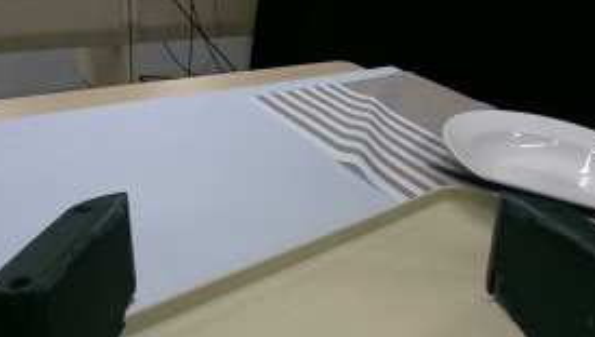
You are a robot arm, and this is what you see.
**Question:** depth check: the spot at pixel (243,50) beyond the spot at pixel (219,271)?
**Answer:** yes

**Question:** From where this photo was taken, how far away is the spot at pixel (68,63) in centimetres? Write numbers in words.
**Answer:** two hundred fifty-four centimetres

**Question:** how far is it the spot at pixel (306,290) to the spot at pixel (381,227)
(Unit: centimetres) Write numbers in words.
**Answer:** nine centimetres

**Question:** The spot at pixel (399,266) is how far from the camera in centimetres? Write numbers in words.
**Answer:** thirty-two centimetres

**Question:** The spot at pixel (381,227) — depth in centimetres? Write numbers in words.
**Answer:** thirty-six centimetres

**Question:** How far away does the spot at pixel (306,290) sit from the point where this was shot in centimetres? Write numbers in words.
**Answer:** twenty-nine centimetres

**Question:** What's the length of the vector from the spot at pixel (217,33) to the spot at pixel (399,266) in centimetres? Write numbers in words.
**Answer:** one hundred ninety centimetres

